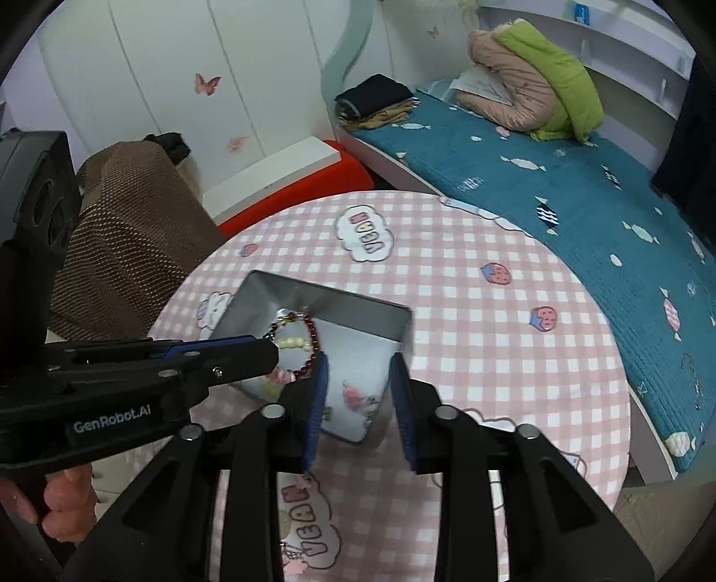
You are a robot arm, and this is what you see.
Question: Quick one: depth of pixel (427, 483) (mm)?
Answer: 165 millimeters

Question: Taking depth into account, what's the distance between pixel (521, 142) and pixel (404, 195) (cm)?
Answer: 94.2 centimeters

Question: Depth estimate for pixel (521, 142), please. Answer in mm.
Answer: 863 millimeters

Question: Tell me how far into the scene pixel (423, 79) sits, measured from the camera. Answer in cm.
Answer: 120.8 centimeters

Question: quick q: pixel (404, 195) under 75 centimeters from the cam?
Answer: Yes

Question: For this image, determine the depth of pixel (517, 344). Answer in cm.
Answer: 20.9 centimeters

